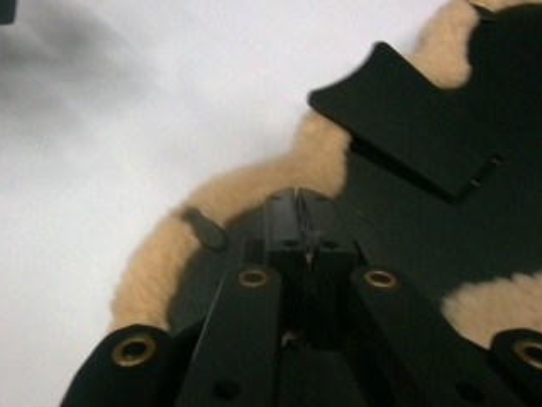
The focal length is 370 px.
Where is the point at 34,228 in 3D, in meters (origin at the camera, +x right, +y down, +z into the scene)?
(-0.109, 0.011, 0.165)

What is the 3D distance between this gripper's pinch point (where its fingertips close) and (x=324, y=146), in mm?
48

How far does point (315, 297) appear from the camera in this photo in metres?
0.08

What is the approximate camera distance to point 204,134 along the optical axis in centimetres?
19.0

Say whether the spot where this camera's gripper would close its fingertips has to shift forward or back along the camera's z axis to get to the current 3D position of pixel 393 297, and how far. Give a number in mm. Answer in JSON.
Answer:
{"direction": "back", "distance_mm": 47}

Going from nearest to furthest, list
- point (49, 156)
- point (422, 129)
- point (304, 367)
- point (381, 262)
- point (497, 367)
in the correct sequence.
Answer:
point (497, 367) → point (304, 367) → point (381, 262) → point (422, 129) → point (49, 156)

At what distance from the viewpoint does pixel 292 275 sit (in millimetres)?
77

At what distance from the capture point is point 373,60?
165 mm

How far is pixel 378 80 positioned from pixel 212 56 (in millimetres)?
104

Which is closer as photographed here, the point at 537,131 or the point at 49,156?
the point at 537,131

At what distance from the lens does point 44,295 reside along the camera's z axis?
0.15 m

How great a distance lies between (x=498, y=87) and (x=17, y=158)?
23.3 cm

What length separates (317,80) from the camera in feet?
0.68

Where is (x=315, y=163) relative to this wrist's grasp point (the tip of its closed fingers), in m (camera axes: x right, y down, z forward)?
(0.012, -0.022, 0.031)

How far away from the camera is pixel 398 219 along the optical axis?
0.14 m

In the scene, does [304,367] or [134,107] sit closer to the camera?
[304,367]

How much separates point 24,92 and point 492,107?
241 millimetres

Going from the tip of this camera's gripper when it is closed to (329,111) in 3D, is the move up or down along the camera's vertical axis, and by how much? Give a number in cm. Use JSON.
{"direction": "up", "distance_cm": 4.4}

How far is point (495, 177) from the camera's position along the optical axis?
0.473ft

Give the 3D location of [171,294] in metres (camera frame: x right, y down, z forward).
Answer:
(-0.033, 0.030, 0.122)

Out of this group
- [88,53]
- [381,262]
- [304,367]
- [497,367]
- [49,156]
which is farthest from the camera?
[88,53]

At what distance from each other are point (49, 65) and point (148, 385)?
0.754ft

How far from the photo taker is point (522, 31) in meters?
0.18

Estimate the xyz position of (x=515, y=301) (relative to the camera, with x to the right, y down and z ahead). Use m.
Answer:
(0.078, 0.031, 0.120)

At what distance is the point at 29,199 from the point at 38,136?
0.04m

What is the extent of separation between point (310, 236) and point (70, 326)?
0.12m

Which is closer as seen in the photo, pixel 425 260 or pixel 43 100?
pixel 425 260
